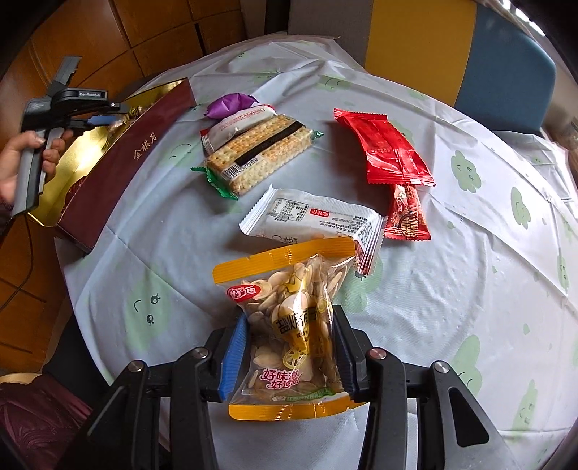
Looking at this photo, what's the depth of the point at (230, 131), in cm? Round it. The depth is 20 centimeters.
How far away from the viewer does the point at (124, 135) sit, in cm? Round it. The camera is 16 centimeters from the point at (124, 135).
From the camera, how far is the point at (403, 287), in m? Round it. Around 0.13 meters.
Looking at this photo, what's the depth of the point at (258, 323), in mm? I'd say 106 millimeters.
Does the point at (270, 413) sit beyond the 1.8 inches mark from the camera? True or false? True
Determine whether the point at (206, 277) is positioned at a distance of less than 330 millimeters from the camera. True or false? True
